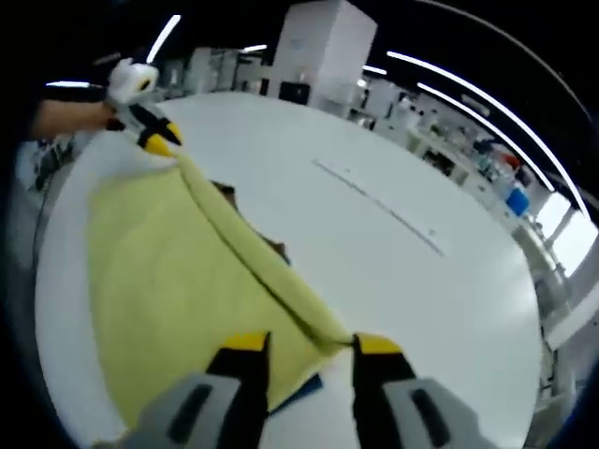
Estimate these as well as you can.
Could you figure out which of the point at (382, 135) and the point at (241, 307) is farther away?

the point at (382, 135)

Work out which of the point at (164, 311) and the point at (371, 348) is closer to the camera.

the point at (371, 348)

Quick one: the point at (440, 120) or the point at (220, 311), which is farther out from the camera?

the point at (440, 120)

What depth does the camera see the point at (314, 255) at? Use m.

0.207 metres

Estimate the distance that separates the point at (241, 307) and the point at (382, 135). Use m.

2.302 metres

